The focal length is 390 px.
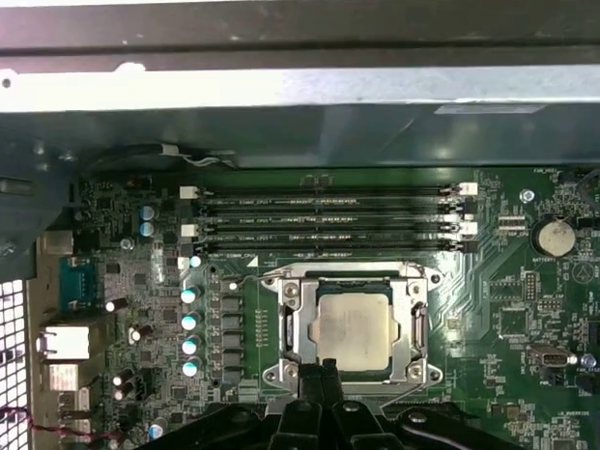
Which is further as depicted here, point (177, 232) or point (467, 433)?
point (177, 232)

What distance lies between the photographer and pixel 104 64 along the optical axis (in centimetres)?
6.9

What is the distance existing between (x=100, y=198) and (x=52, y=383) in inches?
3.97

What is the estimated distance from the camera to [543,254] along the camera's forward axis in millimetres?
217

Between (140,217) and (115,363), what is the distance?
0.284 ft

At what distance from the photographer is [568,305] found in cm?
21.8

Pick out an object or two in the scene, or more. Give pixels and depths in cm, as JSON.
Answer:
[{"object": "green board", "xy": [492, 312], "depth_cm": 21.8}, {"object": "case wall", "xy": [298, 91], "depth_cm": 6.9}, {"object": "cpu", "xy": [353, 329], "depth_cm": 21.0}]

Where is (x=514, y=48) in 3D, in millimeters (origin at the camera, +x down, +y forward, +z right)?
(-31, 68, 38)

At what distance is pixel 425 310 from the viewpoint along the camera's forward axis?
0.21 meters

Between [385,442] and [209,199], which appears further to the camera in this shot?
[209,199]

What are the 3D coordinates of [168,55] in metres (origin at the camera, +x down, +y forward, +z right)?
(-0.030, 0.069, -0.024)

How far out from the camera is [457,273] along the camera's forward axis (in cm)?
21.8

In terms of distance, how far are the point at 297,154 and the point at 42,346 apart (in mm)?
160

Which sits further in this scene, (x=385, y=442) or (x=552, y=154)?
(x=552, y=154)

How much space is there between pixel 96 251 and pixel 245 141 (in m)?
0.12

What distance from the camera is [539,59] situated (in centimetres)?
6.8

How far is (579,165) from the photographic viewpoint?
0.695 ft

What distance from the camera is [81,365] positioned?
0.19 m
